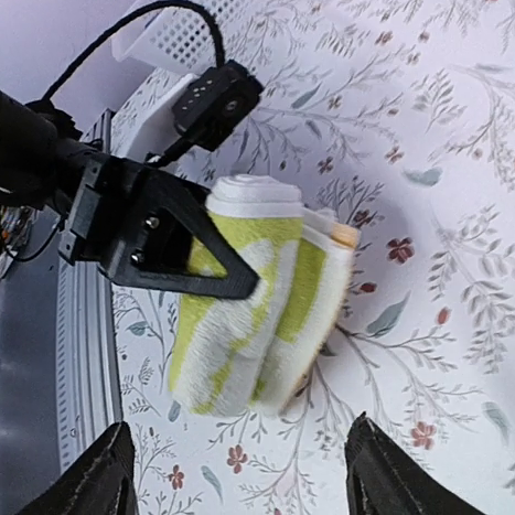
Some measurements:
claw tip to the towel at (225, 335) distance ... 9.3 cm
